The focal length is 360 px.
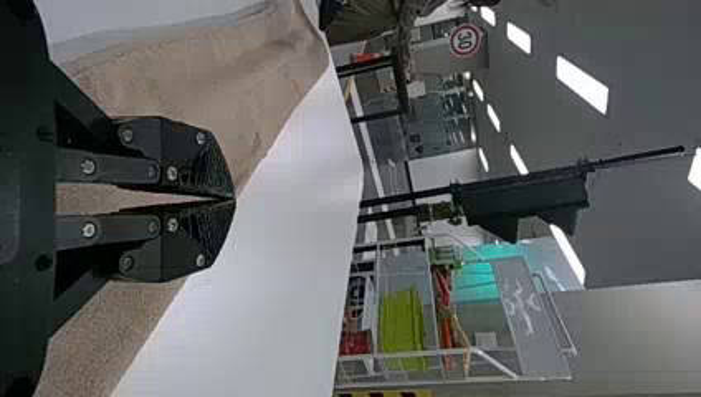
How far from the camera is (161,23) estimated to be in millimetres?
335

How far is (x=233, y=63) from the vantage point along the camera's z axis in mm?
431

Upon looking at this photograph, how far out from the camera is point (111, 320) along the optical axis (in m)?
0.212

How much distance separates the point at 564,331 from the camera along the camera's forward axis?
6.278ft

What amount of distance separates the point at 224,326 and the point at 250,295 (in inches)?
2.34

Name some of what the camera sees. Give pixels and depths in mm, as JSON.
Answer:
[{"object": "towel", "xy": [238, 91], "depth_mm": 423}]

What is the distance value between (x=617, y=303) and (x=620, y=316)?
0.096 metres

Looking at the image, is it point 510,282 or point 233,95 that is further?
point 510,282

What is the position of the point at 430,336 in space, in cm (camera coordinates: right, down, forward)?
(38.8, 72.5, 185.9)

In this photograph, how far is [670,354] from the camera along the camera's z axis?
1.868 meters

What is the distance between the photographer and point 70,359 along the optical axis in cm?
19.0

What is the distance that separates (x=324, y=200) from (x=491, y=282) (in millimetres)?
2041

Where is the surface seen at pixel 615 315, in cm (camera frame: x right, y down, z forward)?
(154.7, 70.3, 211.5)

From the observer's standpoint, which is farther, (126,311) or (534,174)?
(534,174)

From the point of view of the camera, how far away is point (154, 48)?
302mm

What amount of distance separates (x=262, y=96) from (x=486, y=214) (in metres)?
2.001

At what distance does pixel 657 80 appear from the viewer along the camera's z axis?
112.81 inches

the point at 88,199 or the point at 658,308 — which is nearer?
the point at 88,199
